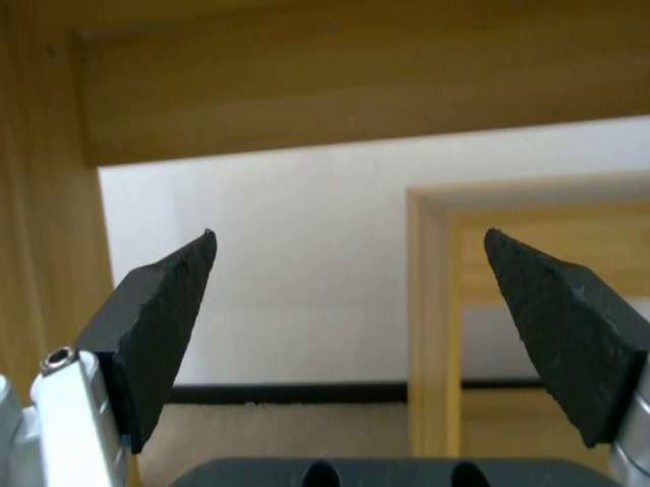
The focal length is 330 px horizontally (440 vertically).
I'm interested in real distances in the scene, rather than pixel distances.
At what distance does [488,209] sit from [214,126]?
17.72 inches

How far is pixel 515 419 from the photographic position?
0.654 meters

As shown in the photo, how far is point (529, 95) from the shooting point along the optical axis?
503 millimetres

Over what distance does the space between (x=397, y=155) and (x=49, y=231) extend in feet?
2.376

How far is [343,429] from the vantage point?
34.12 inches

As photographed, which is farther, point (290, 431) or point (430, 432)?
point (290, 431)

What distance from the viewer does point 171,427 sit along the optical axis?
90.9 cm

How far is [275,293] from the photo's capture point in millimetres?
942

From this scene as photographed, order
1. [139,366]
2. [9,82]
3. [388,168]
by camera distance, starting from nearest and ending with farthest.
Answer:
[139,366]
[9,82]
[388,168]

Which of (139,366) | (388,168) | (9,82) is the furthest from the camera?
(388,168)

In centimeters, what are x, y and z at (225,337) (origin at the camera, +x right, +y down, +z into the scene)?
(-30.6, 20.8, 98.0)

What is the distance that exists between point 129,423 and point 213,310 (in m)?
0.949

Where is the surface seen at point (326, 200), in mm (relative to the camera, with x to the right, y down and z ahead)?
(-2, -89, 879)

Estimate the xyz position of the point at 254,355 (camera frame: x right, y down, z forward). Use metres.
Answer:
(-0.218, 0.247, 0.976)

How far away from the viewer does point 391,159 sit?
0.832m

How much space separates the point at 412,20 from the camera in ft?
1.659

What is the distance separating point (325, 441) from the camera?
0.832 metres

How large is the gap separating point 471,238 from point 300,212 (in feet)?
1.893

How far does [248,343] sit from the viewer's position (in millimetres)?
974

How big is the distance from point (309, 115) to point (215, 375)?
2.355ft

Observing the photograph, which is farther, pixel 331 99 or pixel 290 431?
pixel 290 431

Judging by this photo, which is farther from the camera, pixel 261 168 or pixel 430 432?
pixel 261 168

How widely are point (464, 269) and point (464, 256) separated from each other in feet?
0.039
